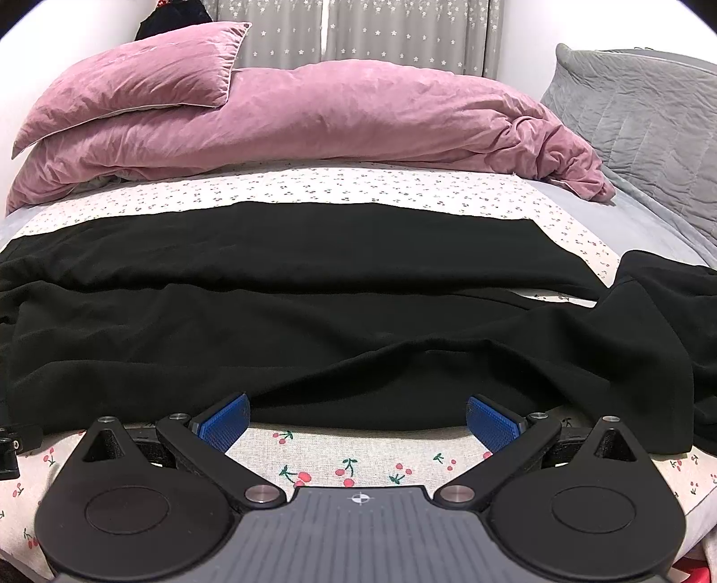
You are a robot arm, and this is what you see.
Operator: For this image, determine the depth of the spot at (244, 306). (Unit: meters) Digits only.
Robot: 0.276
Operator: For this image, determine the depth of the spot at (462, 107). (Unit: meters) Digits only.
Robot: 0.638
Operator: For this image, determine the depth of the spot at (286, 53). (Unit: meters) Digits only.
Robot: 1.707
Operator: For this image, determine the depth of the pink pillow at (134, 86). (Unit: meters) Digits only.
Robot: 0.460
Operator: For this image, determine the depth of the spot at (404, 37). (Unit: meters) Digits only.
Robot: 1.696
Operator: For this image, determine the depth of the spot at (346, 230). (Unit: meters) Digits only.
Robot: 0.367
